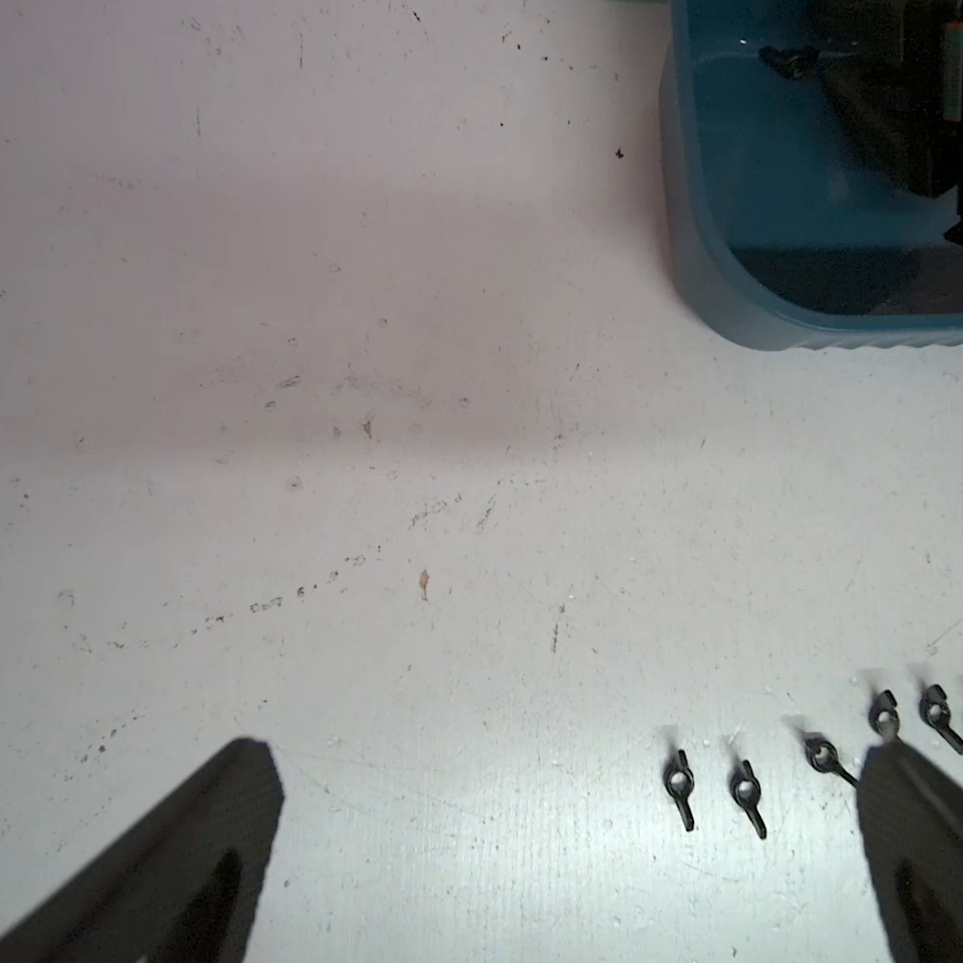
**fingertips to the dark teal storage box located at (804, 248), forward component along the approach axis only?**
Still 21.7 cm.

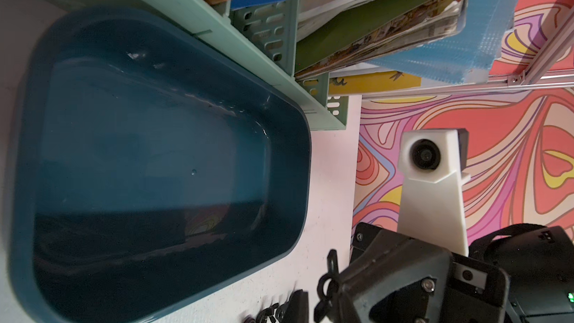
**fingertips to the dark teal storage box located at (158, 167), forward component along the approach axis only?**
Still 11.4 cm.

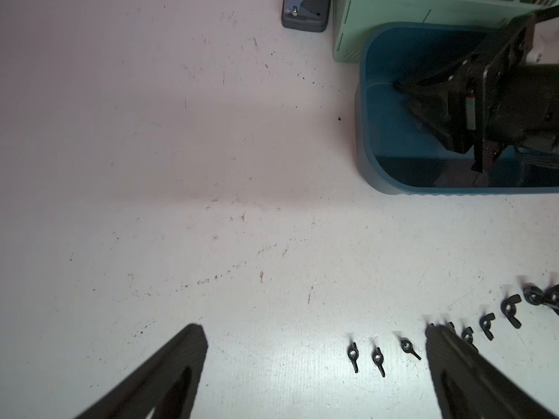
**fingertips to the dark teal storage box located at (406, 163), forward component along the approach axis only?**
Still 21.0 cm.

